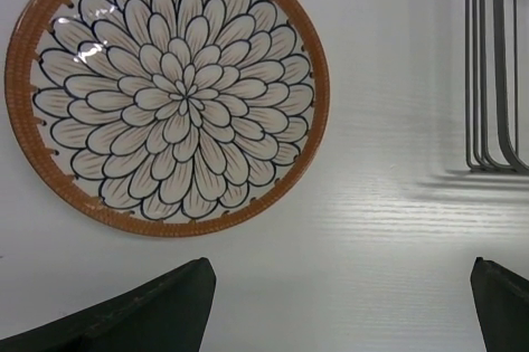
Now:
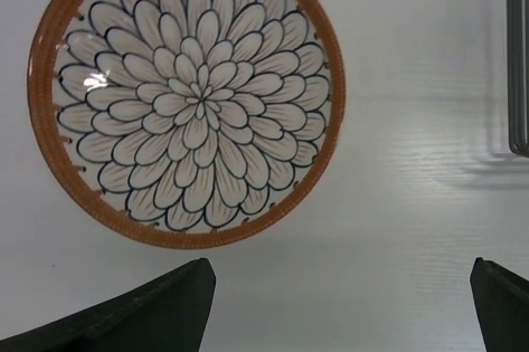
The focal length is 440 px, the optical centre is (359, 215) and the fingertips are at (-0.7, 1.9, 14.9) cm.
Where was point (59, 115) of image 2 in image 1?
[35, 97]
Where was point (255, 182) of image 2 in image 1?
[234, 179]
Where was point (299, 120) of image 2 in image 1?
[280, 123]
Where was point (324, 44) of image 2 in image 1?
[311, 55]
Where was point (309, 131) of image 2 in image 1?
[290, 133]
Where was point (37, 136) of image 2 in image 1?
[10, 114]
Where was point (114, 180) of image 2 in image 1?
[88, 167]
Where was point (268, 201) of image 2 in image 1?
[249, 196]
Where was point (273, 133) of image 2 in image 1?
[254, 134]
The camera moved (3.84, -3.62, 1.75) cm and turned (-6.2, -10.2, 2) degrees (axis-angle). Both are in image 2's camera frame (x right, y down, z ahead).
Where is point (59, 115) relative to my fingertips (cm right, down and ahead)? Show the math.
Match in image 1: (35, 97)
Lens distortion: small
With the camera's turn undone = (35, 97) rotated by (6.2, 10.2, -2) degrees = (131, 69)
Disparity in x = 131 − 59 = 72 px
Pixels from centre = 131 − 359 = -228 px
Depth = (focal length × move right − pixels from centre × move ahead) ÷ disparity = (440 × 3.84 − (-228) × 1.75) ÷ 72 = (1689.6 − (-399)) ÷ 72 = 2088.6 ÷ 72 = 29.0 cm
Right of the camera ≈ -20.1 cm
Down from the camera ≈ -6.7 cm
Offset = (right, down, depth) − fingertips = (-20.1, -6.7, 29.0) − (-0.7, 1.9, 14.9) = (-19.4, -8.6, 14.1) cm
Would the fingertips close on that exact spot? no
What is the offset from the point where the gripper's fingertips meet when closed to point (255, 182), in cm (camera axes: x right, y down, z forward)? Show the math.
Match in image 1: (234, 179)
Lens distortion: small
With the camera's turn undone = (234, 179) rotated by (6.2, 10.2, -2) degrees = (312, 135)
Disparity in x = 312 − 255 = 57 px
Pixels from centre = 312 − 359 = -47 px
Depth = (focal length × move right − pixels from centre × move ahead) ÷ disparity = (440 × 3.84 − (-47) × 1.75) ÷ 57 = (1689.6 − (-82.25)) ÷ 57 = 1771.85 ÷ 57 = 31.1 cm
Right of the camera = (x − centre x) × depth ÷ focal length = (255 − 359) × 31.1 ÷ 440 = -7.4 cm
Down from the camera = (y − centre y) × depth ÷ focal length = (182 − 215) × 31.1 ÷ 440 = -2.3 cm
Offset = (right, down, depth) − fingertips = (-7.4, -2.3, 31.1) − (-0.7, 1.9, 14.9) = (-6.7, -4.2, 16.2) cm
Would the fingertips close on that exact spot? no
